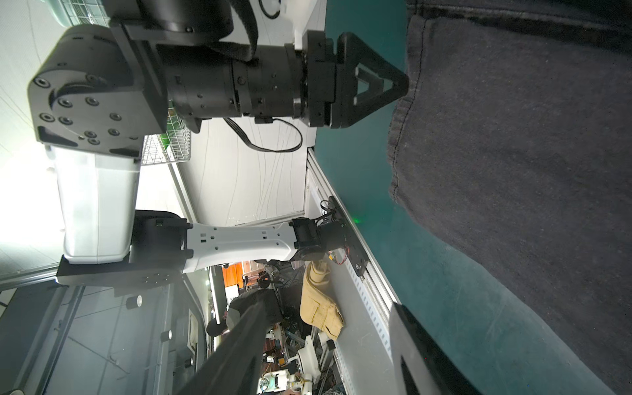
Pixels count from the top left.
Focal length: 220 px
- distance from camera to the spot at (483, 156): 21.3 centimeters
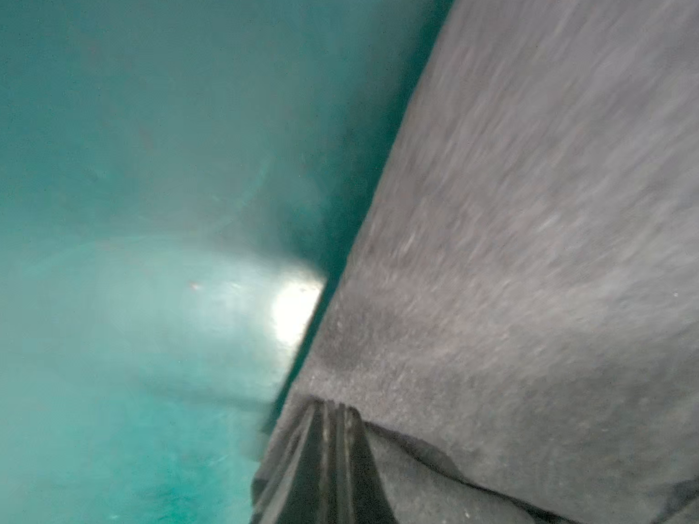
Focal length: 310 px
- distance from camera to the spot at (355, 151): 9.8 centimeters
